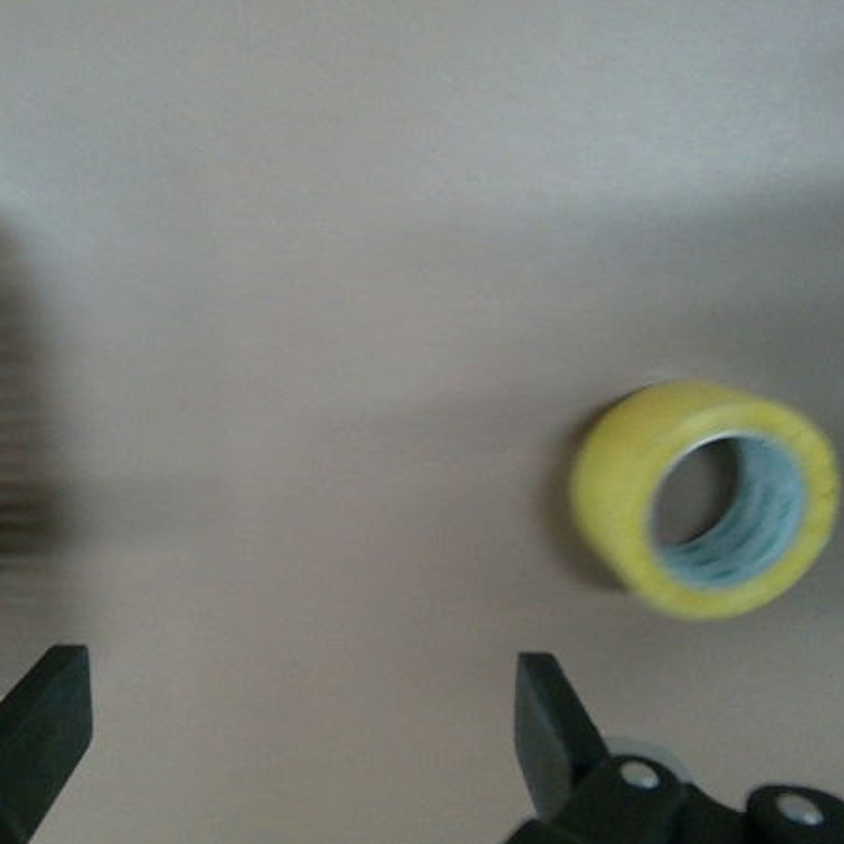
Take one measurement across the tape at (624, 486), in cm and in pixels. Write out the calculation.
Physical span ~ 12.1 cm
Edges: (618, 404), (797, 582)
Span in the image = sqrt((797 - 618)**2 + (582 - 404)**2) = 252 px
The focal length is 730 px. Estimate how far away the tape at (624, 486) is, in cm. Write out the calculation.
Depth = focal length * physical span / span in the image = 730 * 12.1 / 252 = 35.1 cm
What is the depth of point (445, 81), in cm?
32.2
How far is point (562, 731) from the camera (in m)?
0.119
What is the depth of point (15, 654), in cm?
36.7
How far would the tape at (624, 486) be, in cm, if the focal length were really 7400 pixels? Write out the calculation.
Depth = focal length * physical span / span in the image = 7400 * 12.1 / 252 = 355.3 cm
